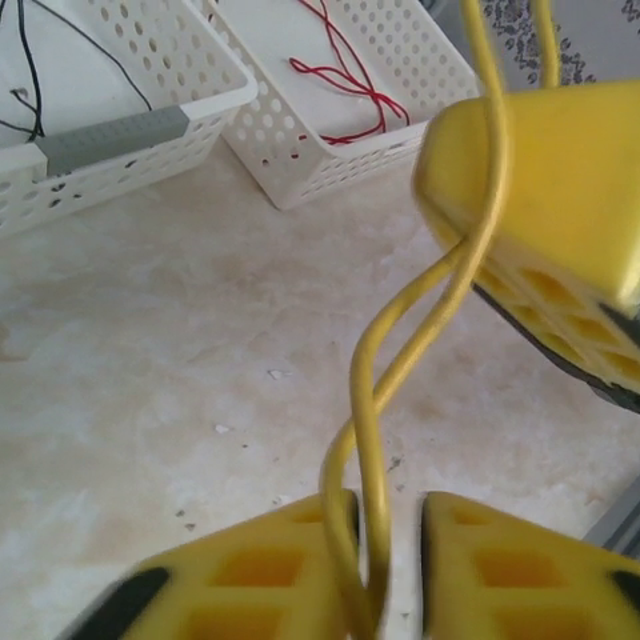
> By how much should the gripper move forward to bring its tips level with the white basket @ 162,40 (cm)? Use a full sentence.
The white basket @ 162,40 lies ahead of the gripper tips, along the gripper axis, by 32.2 cm.
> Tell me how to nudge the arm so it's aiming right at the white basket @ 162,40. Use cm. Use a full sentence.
For the TCP to aim directly at the white basket @ 162,40, the required in-plane correction is 15.2 cm left and 9.0 cm up.
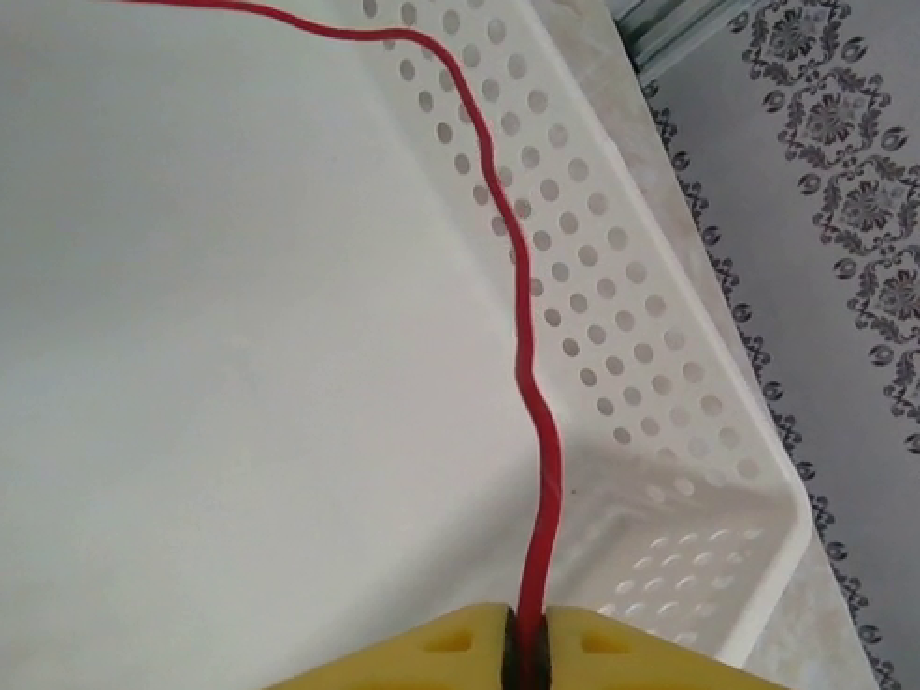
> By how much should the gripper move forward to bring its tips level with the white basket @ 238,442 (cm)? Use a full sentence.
The white basket lies ahead of the gripper tips, along the gripper axis, by 12.6 cm.
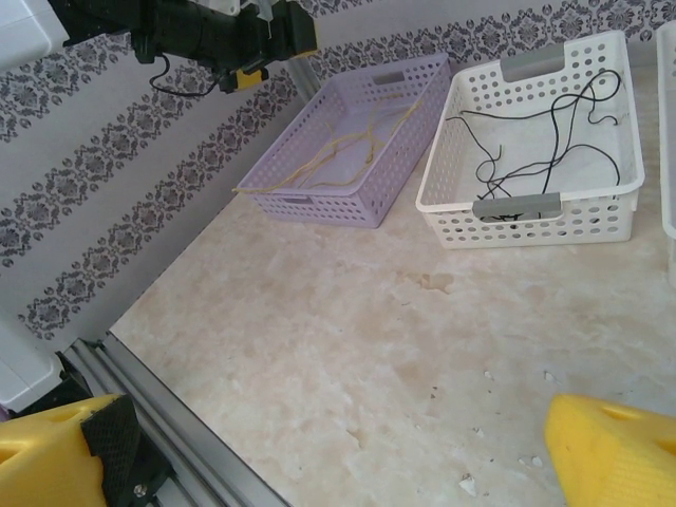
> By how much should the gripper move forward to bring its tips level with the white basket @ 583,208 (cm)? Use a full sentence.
The white basket @ 583,208 lies ahead of the gripper tips, along the gripper axis, by 29.8 cm.
